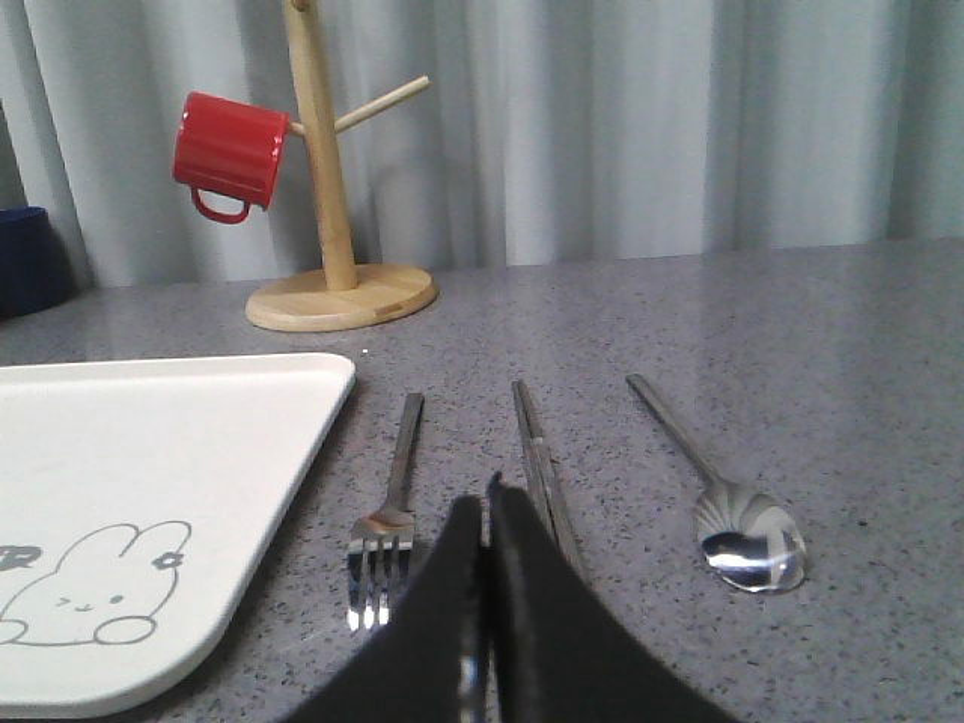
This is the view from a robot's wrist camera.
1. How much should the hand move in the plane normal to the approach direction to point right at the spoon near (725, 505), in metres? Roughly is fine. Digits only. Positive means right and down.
(+0.09, +0.09)
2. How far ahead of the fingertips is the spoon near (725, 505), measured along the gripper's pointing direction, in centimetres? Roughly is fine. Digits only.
16
